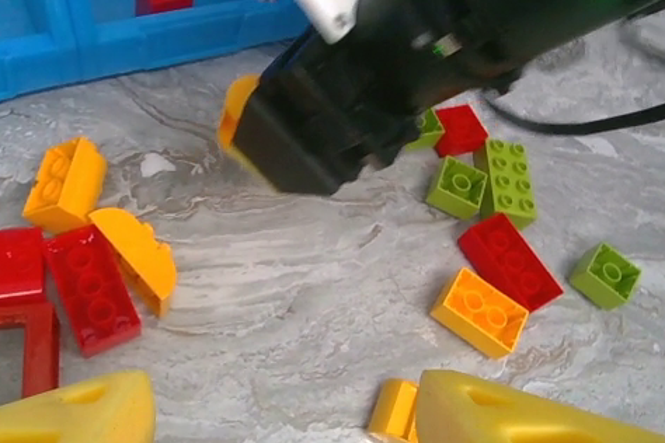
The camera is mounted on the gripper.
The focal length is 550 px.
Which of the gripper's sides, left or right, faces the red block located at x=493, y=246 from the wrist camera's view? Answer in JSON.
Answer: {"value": "right"}
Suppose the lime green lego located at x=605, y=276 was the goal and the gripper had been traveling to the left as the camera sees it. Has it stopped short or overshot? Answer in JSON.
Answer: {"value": "overshot"}
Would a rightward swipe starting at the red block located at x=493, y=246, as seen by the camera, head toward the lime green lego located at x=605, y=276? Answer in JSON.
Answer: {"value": "yes"}
